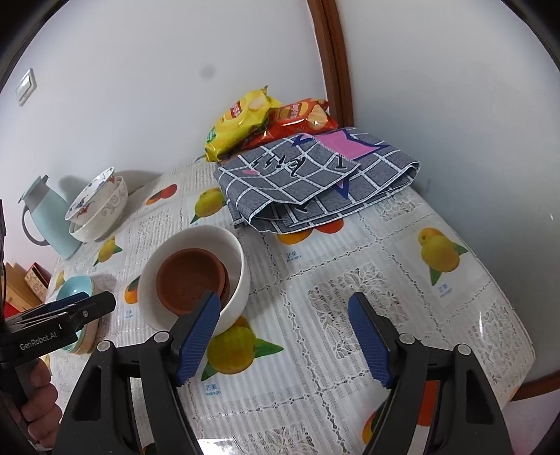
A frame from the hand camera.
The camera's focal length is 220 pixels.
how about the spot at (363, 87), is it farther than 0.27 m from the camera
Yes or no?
yes
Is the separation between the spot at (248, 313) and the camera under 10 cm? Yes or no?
no
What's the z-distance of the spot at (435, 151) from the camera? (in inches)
The spot at (435, 151) sits about 12.3 in away.
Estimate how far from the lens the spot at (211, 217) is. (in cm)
The depth is 32.2 cm.
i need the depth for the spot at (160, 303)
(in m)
Depth: 0.188 m.
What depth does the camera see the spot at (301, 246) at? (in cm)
Roughly 25.1 cm from the viewpoint.
